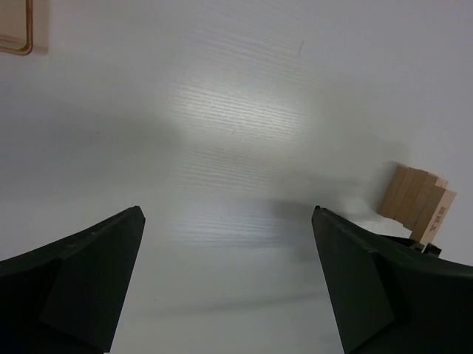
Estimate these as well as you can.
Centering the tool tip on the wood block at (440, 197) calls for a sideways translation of 25.2 centimeters to the right.
